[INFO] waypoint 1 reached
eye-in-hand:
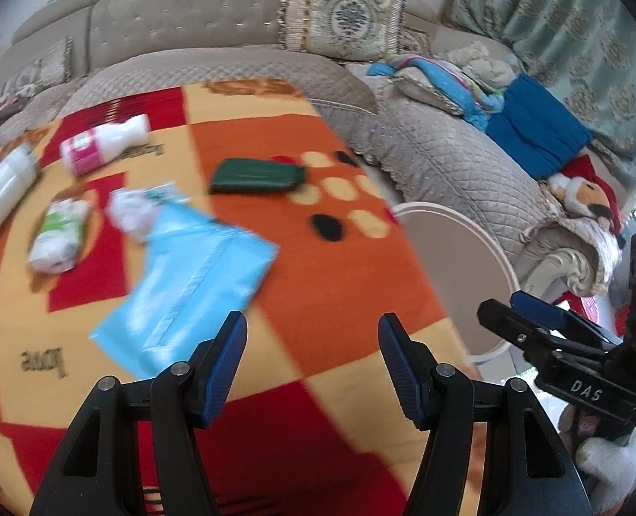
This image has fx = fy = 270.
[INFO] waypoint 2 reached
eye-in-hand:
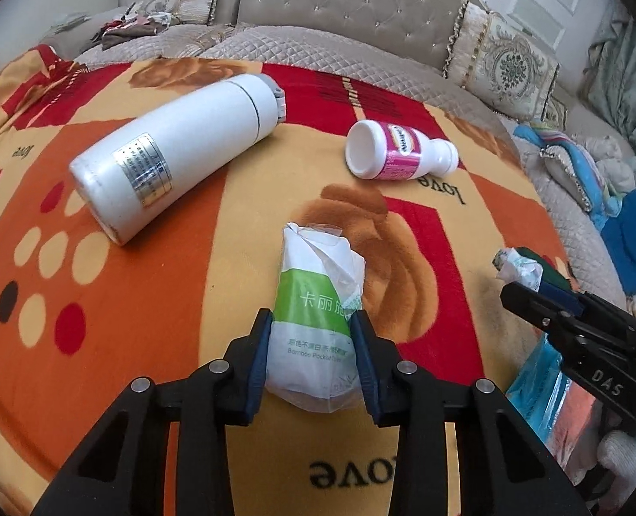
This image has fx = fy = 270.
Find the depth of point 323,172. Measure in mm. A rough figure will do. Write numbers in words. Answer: two hundred twelve millimetres
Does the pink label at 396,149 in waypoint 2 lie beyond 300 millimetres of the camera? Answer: no
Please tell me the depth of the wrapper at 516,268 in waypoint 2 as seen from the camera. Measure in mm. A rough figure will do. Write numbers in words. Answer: one hundred thirty-six millimetres
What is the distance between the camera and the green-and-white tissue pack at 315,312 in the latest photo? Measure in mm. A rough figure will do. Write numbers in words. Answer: one hundred five millimetres
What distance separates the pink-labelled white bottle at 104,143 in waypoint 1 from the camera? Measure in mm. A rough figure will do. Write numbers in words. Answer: two hundred three millimetres
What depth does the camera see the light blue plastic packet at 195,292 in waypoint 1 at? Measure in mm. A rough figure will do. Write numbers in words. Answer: one hundred forty-seven millimetres
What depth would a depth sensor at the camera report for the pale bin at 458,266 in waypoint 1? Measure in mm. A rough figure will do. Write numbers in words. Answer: four hundred fifty-two millimetres
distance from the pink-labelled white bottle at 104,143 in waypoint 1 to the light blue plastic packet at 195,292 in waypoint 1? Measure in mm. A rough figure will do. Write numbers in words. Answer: two hundred twenty-six millimetres
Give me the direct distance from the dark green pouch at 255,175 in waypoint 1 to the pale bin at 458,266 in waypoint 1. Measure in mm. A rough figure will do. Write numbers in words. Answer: four hundred one millimetres
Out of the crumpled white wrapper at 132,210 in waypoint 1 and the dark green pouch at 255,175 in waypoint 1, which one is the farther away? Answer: the dark green pouch
